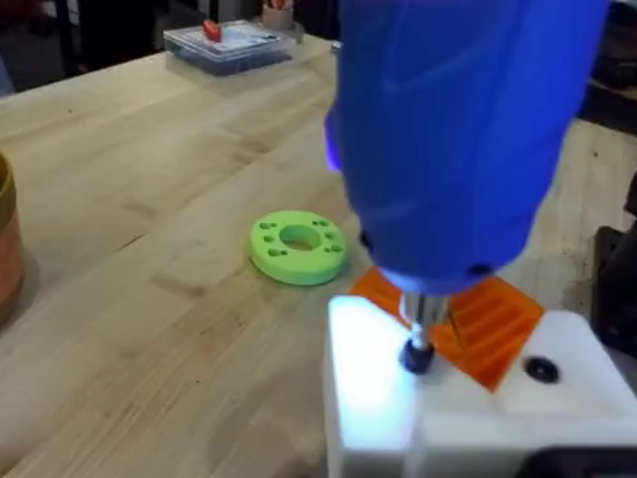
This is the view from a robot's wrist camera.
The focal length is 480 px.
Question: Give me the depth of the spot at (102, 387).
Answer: 0.305 meters

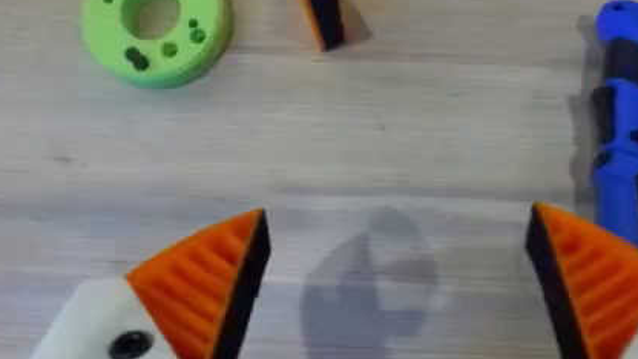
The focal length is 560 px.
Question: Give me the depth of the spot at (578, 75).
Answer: 0.351 meters

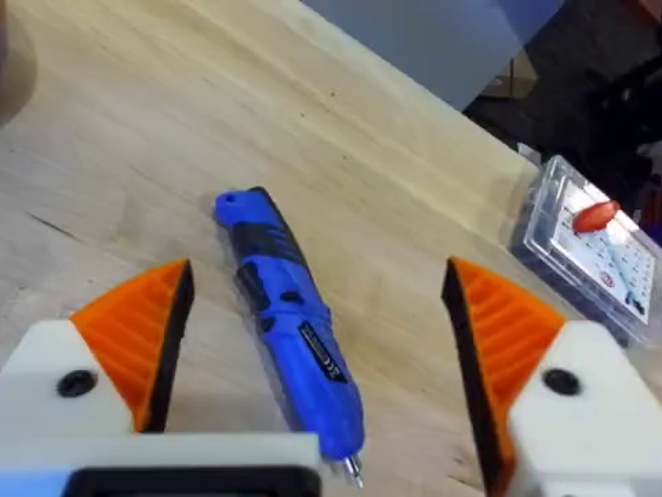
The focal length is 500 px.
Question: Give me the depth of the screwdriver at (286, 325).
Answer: 0.348 meters

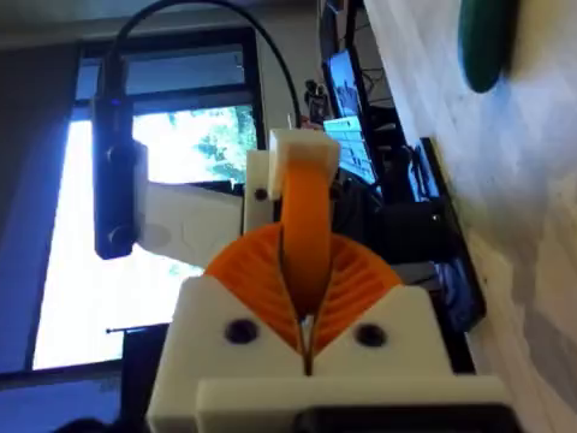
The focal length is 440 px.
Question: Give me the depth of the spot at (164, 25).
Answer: 3.201 meters

